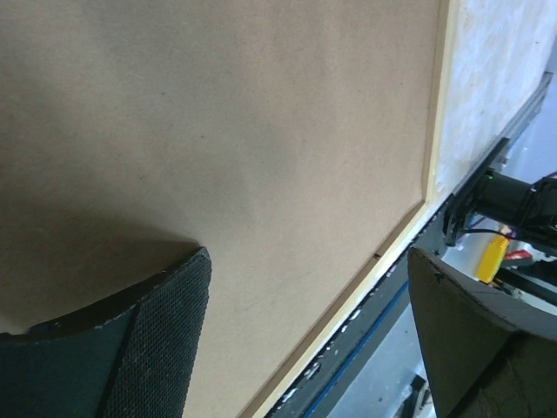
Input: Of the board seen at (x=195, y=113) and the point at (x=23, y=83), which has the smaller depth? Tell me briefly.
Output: The point at (x=23, y=83).
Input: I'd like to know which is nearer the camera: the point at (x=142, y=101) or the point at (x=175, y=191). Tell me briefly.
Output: The point at (x=142, y=101), I think.
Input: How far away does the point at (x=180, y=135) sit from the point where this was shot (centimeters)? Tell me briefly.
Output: Looks like 13.4 centimetres.
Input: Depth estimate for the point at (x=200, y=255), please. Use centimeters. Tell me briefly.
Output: About 14.0 centimetres from the camera.
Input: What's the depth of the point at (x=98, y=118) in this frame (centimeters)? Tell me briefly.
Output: About 11.2 centimetres from the camera.
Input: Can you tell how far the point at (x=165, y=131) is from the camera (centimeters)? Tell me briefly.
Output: Estimated at 12.9 centimetres.
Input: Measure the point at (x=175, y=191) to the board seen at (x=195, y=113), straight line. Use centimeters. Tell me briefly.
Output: Just about 2.9 centimetres.
